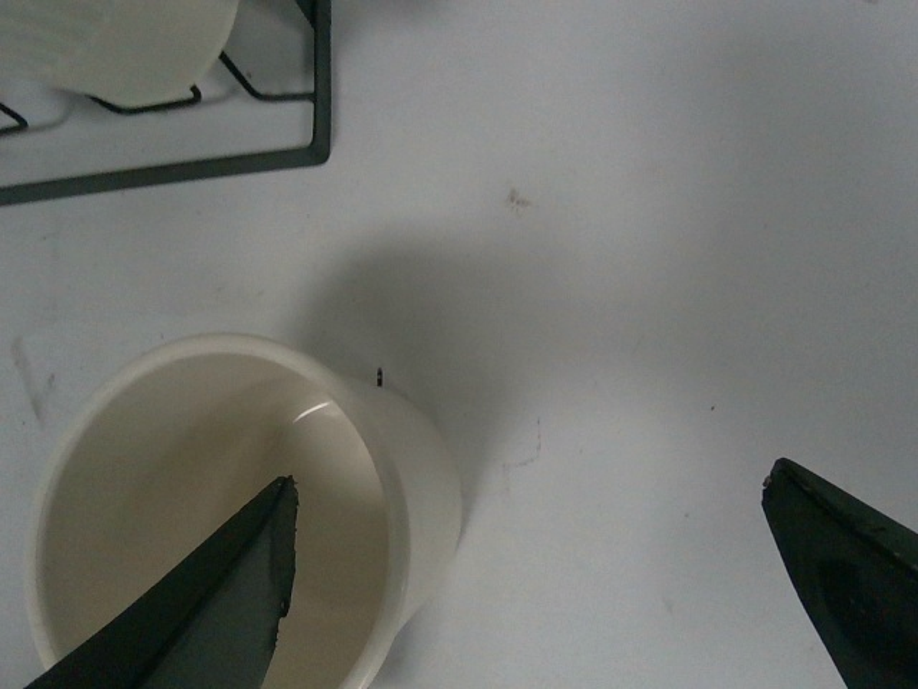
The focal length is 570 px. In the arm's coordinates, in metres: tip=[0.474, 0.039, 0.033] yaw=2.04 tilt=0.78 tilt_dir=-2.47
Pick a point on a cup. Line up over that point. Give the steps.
Cup: pixel (294, 424)
Spot straight below the gripper: (537, 485)
Gap right in the picture ≈ -0.091 m
Gap up in the picture ≈ 0.022 m
Picture right, in the arm's axes = (cos(yaw), sin(yaw)) = (cos(2.04), sin(2.04)) = (-0.452, 0.892)
Picture up, in the arm's axes = (-sin(yaw), cos(yaw)) = (-0.892, -0.452)
Move = gap right * picture right + gap up * picture up = -0.091 * (-0.452, 0.892) + 0.022 * (-0.892, -0.452) = (0.022, -0.091) m
New position = tip + move = (0.474, 0.039) + (0.022, -0.091) = (0.496, -0.052) m
Length of the move = sqrt(0.022^2 + (-0.091)^2) = 0.094 m
Lined up to begin with (within 0.02 m)? 0.094 >= 0.02, so no
